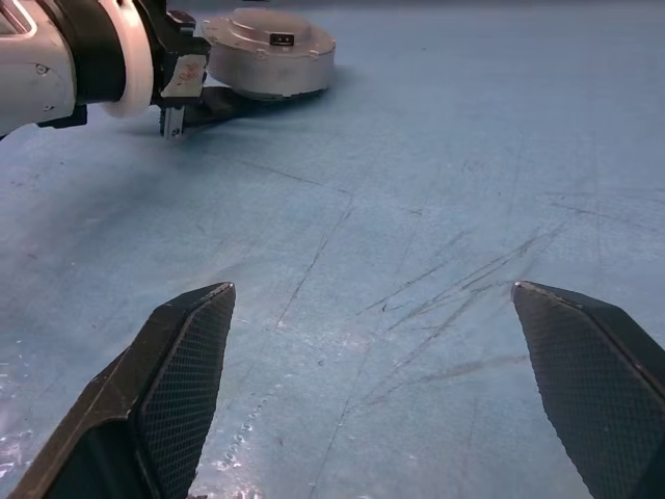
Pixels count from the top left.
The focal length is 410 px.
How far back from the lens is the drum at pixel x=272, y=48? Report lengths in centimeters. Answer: That's 28.9 cm.
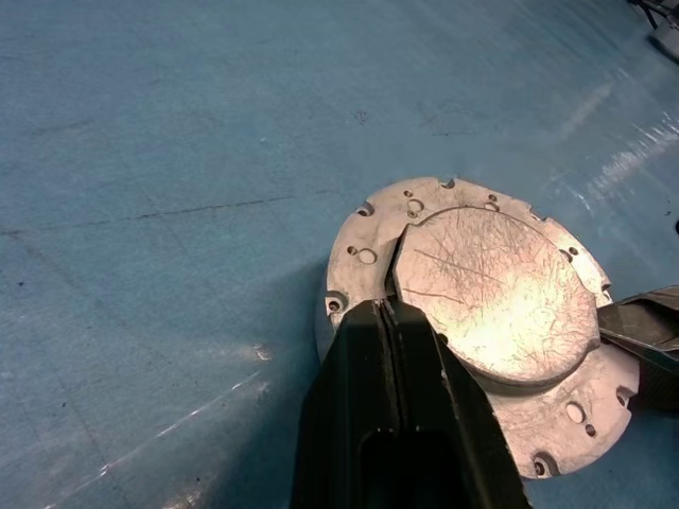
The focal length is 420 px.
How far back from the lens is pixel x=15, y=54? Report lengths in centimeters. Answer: That's 15.3 cm.
